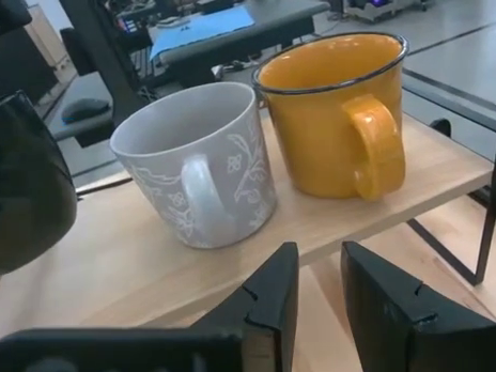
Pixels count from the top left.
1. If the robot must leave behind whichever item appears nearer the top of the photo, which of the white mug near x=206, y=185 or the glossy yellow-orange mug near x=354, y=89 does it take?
the white mug
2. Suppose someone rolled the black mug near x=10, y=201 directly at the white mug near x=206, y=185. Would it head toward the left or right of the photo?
right
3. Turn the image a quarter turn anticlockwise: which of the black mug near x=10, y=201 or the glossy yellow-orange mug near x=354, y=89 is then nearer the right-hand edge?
the black mug
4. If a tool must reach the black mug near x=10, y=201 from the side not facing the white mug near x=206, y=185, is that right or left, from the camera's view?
left
